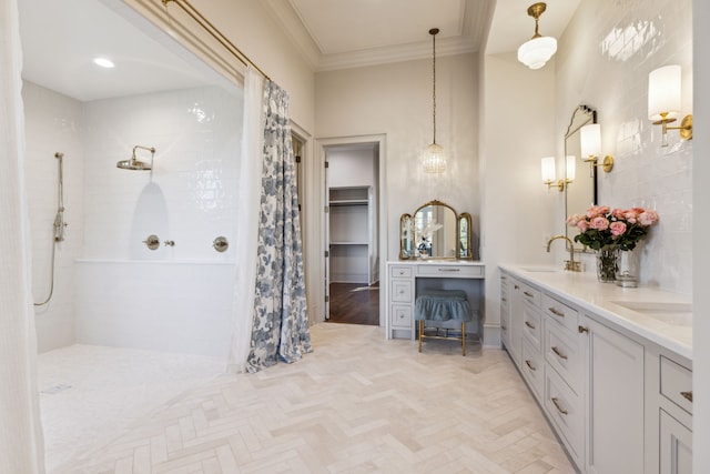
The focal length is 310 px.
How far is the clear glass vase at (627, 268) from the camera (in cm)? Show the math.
Edges: (628, 250), (628, 288)
True size ≈ 22.6 cm
Size in the image = 288 − 250 = 38 px
Depth = focal length × true size / size in the image = 310 × 22.6 / 38 = 184.4 cm
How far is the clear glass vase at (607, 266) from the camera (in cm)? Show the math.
Edges: (608, 246), (608, 282)
True size ≈ 22.0 cm
Size in the image = 282 − 246 = 36 px
Depth = focal length × true size / size in the image = 310 × 22.0 / 36 = 189.4 cm
